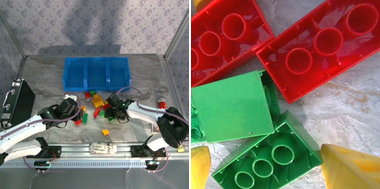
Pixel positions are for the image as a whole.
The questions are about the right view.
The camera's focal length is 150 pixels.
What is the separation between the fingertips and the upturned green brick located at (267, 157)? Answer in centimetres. 0.4 cm
